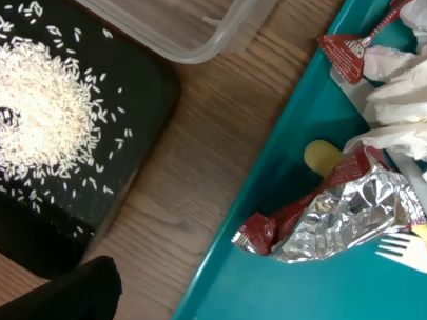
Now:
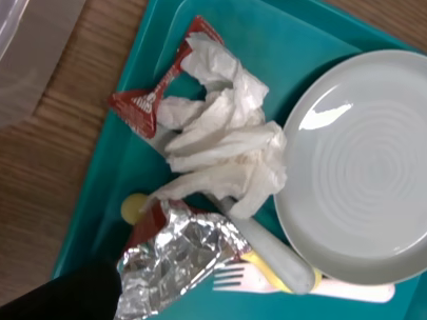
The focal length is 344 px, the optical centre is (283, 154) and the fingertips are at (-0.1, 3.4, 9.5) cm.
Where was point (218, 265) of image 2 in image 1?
[388, 230]
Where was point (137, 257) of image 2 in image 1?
[323, 199]
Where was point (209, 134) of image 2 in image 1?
[417, 88]
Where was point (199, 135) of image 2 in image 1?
[407, 88]
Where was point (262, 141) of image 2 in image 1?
out of view
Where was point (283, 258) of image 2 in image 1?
out of view
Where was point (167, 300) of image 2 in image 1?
[332, 249]
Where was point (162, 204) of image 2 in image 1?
[365, 150]
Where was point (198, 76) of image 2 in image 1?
[419, 24]
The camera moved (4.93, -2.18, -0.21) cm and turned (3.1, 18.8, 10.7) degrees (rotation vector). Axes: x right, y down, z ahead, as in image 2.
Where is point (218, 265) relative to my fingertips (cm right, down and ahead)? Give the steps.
In image 1: (388, 230)
Lens distortion: small
Corrected for the turn = (388, 230) rotated by (-3.1, -18.8, -10.7) degrees = (287, 236)
Shift in x = 287 - 218 = 69 px
Pixels from centre = 287 - 283 = 4 px
Depth = (focal length * move right - pixels from centre * move ahead) / shift = (344 * 4.93 - 4 * (-0.21)) / 69 = (1695.92 - (-0.84)) / 69 = 1696.76 / 69 = 24.6 cm
Right of the camera = (x - centre x) * depth / focal length = (218 - 283) * 24.6 / 344 = -4.6 cm
Down from the camera = (y - centre y) * depth / focal length = (265 - 154) * 24.6 / 344 = 7.9 cm
From the fingertips = (right, down, depth) - fingertips = (-4.6, 7.9, 24.6) - (-0.1, 3.4, 9.5) = (-4.5, 4.5, 15.1) cm
Between the fingers? no
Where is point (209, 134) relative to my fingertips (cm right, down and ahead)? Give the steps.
In image 1: (417, 88)
Lens distortion: small
Corrected for the turn = (417, 88) rotated by (-3.1, -18.8, -10.7) degrees = (286, 99)
Shift in x = 286 - 209 = 77 px
Pixels from centre = 286 - 283 = 3 px
Depth = (focal length * move right - pixels from centre * move ahead) / shift = (344 * 4.93 - 3 * (-0.21)) / 77 = (1695.92 - (-0.63)) / 77 = 1696.55 / 77 = 22.0 cm
Right of the camera = (x - centre x) * depth / focal length = (209 - 283) * 22.0 / 344 = -4.7 cm
Down from the camera = (y - centre y) * depth / focal length = (134 - 154) * 22.0 / 344 = -1.3 cm
From the fingertips = (right, down, depth) - fingertips = (-4.7, -1.3, 22.0) - (-0.1, 3.4, 9.5) = (-4.6, -4.7, 12.5) cm
Between the fingers? no
